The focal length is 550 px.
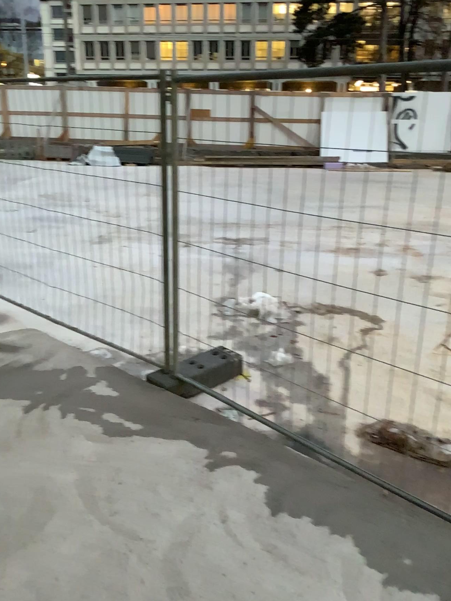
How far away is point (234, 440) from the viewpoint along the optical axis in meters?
2.86

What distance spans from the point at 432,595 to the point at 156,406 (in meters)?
1.81

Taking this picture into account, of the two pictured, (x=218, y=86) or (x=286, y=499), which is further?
(x=218, y=86)

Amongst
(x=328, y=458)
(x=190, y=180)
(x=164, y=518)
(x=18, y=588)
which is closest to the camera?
(x=18, y=588)

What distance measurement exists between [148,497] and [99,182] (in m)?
2.17

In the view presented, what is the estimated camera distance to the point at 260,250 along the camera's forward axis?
280 centimetres

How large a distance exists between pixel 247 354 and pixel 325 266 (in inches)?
65.7

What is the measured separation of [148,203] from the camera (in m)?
3.43

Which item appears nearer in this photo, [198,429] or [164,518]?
[164,518]

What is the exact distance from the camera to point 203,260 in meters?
3.17

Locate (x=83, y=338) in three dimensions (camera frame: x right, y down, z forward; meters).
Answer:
(-1.10, 0.30, 4.30)

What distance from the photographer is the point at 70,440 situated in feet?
9.48

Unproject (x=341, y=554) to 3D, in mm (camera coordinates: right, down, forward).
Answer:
(431, 947, 2070)

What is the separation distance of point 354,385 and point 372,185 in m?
1.86

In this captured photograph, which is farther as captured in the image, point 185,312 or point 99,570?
point 185,312

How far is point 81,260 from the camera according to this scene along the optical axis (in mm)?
4058

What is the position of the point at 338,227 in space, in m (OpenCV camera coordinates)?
(0.50, -0.32, 2.41)

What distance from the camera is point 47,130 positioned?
12.9ft

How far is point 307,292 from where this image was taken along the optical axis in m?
2.64

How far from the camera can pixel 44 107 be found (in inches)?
153

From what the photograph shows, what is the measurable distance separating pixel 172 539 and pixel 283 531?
1.44ft

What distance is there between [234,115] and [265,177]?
0.39 meters

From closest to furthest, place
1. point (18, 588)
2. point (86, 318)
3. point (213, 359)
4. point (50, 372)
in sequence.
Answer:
1. point (18, 588)
2. point (213, 359)
3. point (50, 372)
4. point (86, 318)
